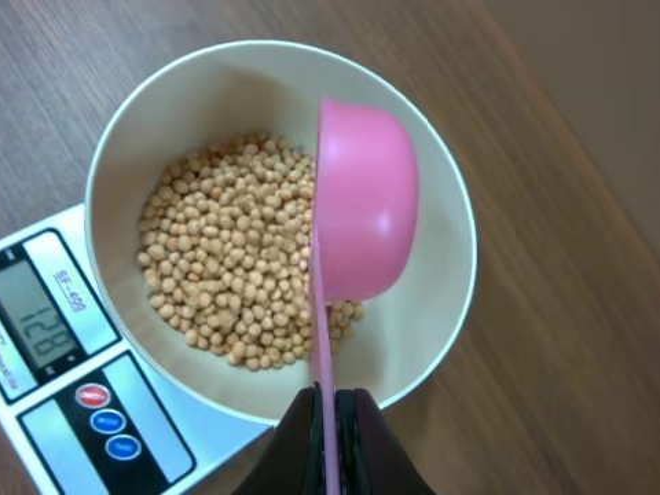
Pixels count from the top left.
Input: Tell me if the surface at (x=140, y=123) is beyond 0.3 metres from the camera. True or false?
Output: false
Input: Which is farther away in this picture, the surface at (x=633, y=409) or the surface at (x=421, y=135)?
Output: the surface at (x=633, y=409)
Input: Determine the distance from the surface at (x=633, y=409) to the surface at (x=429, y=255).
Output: around 0.261 metres
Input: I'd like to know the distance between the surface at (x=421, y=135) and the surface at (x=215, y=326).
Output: around 0.137 metres
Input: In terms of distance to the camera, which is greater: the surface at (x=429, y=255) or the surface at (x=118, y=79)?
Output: the surface at (x=118, y=79)
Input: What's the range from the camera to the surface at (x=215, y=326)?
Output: around 0.210 metres
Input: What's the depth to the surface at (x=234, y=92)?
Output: around 0.215 metres
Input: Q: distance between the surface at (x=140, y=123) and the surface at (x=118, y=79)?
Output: around 0.124 metres
